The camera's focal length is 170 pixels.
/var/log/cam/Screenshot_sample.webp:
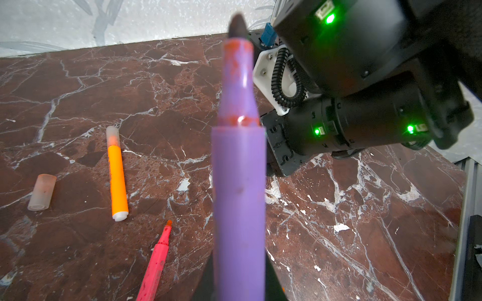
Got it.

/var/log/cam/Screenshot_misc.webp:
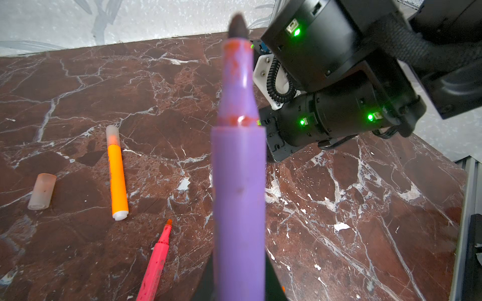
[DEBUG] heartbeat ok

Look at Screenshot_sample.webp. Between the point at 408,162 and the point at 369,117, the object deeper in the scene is the point at 408,162.
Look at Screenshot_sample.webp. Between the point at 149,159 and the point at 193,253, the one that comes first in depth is the point at 193,253.
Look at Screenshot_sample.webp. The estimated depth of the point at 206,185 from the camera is 24.9 cm.
